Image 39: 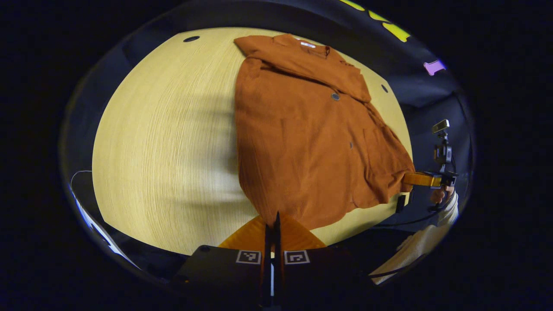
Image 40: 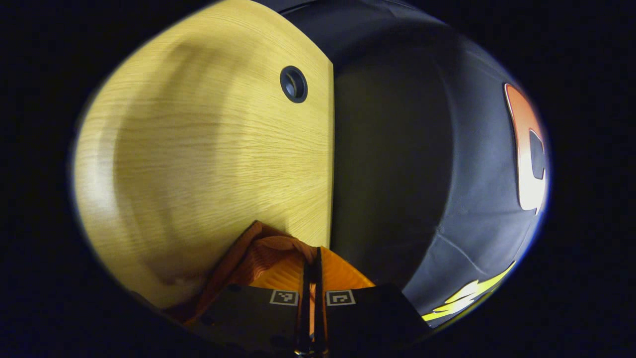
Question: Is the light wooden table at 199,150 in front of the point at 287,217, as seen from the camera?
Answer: yes

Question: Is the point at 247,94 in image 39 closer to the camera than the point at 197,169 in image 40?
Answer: no

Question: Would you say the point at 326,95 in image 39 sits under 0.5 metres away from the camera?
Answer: yes

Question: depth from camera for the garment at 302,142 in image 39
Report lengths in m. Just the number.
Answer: 0.203

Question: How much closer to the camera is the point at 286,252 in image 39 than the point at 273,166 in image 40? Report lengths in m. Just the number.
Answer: 0.090

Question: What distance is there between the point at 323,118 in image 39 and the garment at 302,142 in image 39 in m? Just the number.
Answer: 0.076

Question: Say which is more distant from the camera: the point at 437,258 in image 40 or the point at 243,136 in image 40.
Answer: point at 437,258 in image 40

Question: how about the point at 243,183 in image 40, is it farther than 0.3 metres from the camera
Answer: no

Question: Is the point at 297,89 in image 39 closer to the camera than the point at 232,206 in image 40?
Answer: no

